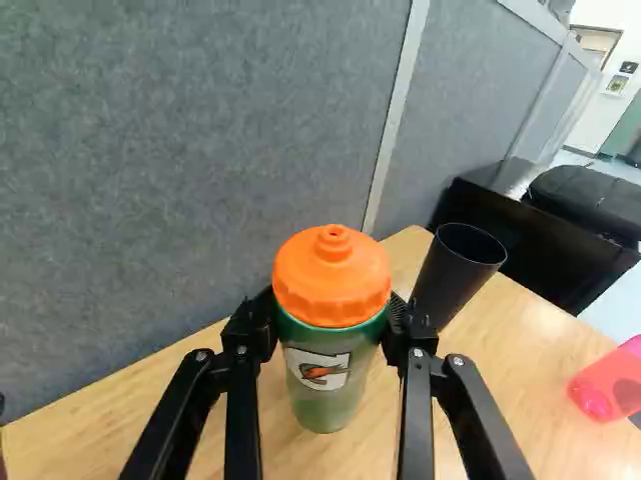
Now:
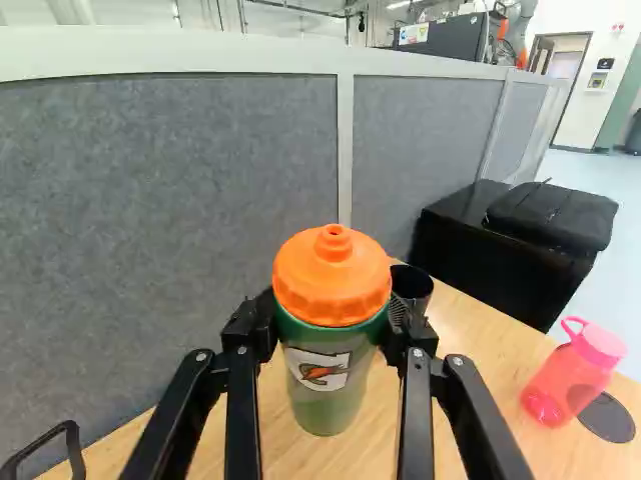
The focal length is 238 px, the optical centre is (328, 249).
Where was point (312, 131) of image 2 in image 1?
[376, 29]
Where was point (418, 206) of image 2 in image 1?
[450, 174]
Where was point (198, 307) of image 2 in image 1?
[201, 247]
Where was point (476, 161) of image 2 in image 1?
[512, 135]
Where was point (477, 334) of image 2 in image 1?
[516, 317]
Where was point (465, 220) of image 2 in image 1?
[504, 193]
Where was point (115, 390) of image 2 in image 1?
[85, 341]
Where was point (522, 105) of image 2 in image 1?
[564, 83]
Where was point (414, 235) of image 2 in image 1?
[439, 206]
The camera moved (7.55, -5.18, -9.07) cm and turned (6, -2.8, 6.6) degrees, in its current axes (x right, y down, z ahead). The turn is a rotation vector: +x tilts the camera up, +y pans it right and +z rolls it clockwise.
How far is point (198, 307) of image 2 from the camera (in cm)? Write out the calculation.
Same point in image 1: (201, 247)
Lens distortion: small
Without the rotation = (201, 247) rotated by (-6, 2.8, -6.6) degrees = (217, 285)
Disparity in y = 285 - 307 = -22 px
Pixels from centre = 285 - 249 = 36 px
Depth = (focal length · move down - pixels from centre · move ahead) / disparity = (238 · (-5.18) - 36 · (-9.07)) / (-22) = (-1232.84 - (-326.52)) / (-22) = -906.32 / (-22) = 41.2 cm
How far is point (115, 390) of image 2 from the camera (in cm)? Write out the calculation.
Same point in image 1: (85, 341)
Lens distortion: small
Without the rotation = (85, 341) rotated by (-6, 2.8, -6.6) degrees = (109, 393)
Disparity in x = 109 - 115 = -6 px, too small to triangulate
Estimated depth ≈ 37.2 cm
